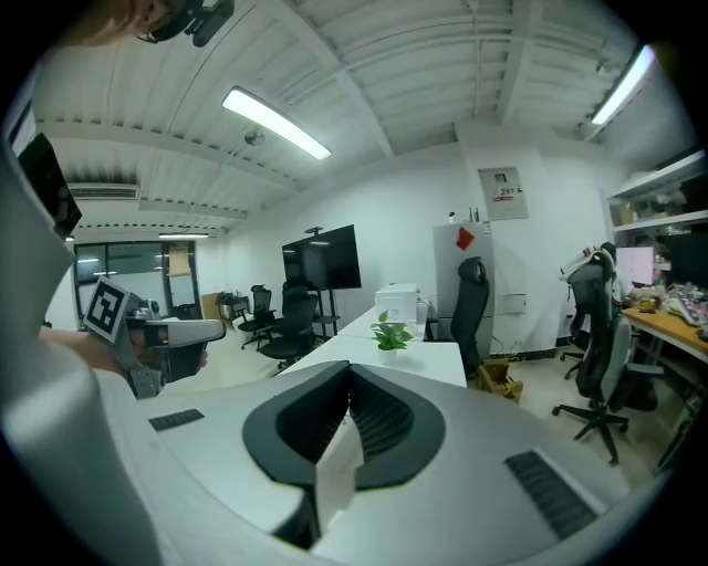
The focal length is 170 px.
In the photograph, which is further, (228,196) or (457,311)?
(228,196)

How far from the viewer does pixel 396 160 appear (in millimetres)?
1938

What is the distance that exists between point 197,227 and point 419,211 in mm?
5449

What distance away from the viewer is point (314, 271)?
2130 millimetres

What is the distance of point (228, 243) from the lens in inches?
169.10

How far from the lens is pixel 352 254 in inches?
71.70

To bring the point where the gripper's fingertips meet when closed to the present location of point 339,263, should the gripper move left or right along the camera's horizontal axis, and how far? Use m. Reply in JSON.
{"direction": "left", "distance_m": 0.091}

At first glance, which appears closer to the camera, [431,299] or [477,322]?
[477,322]

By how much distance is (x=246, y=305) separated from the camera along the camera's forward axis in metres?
3.83

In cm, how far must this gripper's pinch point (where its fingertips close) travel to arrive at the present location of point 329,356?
85.7

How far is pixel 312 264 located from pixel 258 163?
5.782 feet

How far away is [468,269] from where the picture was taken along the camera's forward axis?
3.236ft

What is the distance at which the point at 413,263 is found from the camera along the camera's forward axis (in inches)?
79.39

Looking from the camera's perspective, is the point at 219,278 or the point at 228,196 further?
the point at 219,278

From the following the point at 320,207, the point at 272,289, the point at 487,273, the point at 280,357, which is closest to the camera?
the point at 487,273

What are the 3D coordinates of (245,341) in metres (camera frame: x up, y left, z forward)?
(-1.198, 2.099, 3.021)

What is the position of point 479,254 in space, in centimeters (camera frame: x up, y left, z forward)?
(23.8, -112.2, 119.5)

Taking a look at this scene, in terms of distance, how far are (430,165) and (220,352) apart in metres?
4.50

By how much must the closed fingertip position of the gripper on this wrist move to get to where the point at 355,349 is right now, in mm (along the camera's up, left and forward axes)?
(-336, -54, 820)

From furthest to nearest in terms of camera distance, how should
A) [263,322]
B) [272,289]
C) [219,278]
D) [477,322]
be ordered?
1. [219,278]
2. [272,289]
3. [263,322]
4. [477,322]

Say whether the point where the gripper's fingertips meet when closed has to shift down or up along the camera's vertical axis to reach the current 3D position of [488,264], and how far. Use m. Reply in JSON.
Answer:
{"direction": "up", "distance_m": 0.206}

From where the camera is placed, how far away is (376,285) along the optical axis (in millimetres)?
2283

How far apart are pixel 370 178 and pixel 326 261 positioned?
136.6cm

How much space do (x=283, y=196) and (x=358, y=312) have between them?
2655mm

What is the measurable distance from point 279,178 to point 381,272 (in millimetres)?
2236

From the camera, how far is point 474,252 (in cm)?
121.4

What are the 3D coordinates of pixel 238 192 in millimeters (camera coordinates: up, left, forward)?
(1731, 2094, 2654)
